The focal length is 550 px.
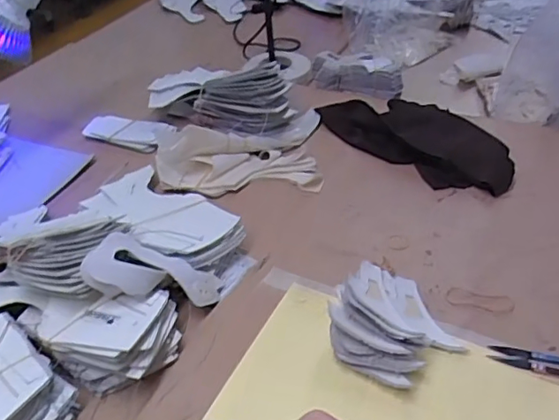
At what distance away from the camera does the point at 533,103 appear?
0.79 metres

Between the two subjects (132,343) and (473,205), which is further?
(473,205)

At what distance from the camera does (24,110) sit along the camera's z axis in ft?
2.73

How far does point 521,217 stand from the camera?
1.955 feet

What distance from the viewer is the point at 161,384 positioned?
468 mm

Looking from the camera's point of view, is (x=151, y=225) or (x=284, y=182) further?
(x=284, y=182)

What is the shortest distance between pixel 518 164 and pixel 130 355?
484 millimetres

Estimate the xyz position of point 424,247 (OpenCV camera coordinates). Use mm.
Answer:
(149, 38, 571)

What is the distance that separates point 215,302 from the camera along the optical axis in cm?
52.5

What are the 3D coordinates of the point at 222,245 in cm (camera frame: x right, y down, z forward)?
(-5.6, 3.5, 54.4)

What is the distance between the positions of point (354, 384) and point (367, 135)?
344 millimetres

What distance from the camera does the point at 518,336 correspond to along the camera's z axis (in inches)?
18.86

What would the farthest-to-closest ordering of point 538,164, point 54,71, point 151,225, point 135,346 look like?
1. point 54,71
2. point 538,164
3. point 151,225
4. point 135,346

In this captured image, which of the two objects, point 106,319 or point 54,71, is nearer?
point 106,319

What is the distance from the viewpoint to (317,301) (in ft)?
1.72

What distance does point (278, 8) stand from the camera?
1151mm

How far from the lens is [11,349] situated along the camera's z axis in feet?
1.47

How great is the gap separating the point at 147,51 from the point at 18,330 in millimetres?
692

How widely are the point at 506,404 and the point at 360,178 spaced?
0.975 ft

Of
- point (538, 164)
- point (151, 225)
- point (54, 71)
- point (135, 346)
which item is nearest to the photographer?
point (135, 346)

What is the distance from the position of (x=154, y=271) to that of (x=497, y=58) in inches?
28.64

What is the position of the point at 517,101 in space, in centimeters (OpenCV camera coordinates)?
(34.1, -15.5, 79.3)

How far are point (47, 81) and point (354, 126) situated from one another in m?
0.52
